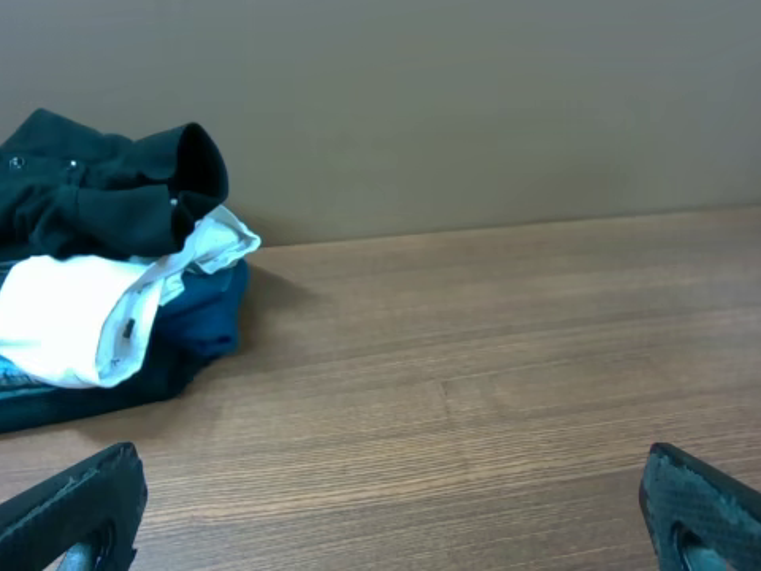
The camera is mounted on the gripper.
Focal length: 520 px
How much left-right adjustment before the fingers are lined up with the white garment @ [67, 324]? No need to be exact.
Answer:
Left: 20 cm.
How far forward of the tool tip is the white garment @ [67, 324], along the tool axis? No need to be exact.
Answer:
About 20 cm.
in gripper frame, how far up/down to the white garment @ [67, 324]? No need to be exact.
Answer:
Down: 9 cm.
